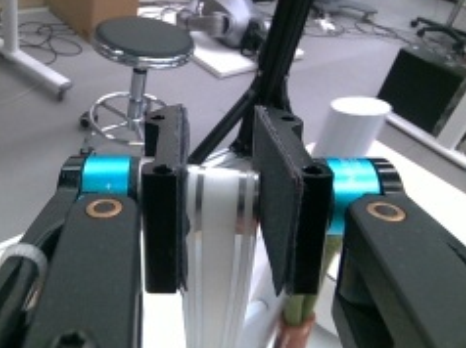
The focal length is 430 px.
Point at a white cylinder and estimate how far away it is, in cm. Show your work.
Location: (359, 114)
Endpoints: (327, 119), (374, 138)
Apparent size = √((374 - 327)² + (138 - 119)²) = 51 px
Physical size ≈ 1.8 cm
Depth = focal length × physical size / apparent size = 430 × 1.8 / 51 = 15.2 cm
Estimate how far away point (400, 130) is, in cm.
197.5
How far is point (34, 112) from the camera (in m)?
1.635
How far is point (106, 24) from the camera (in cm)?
131.1
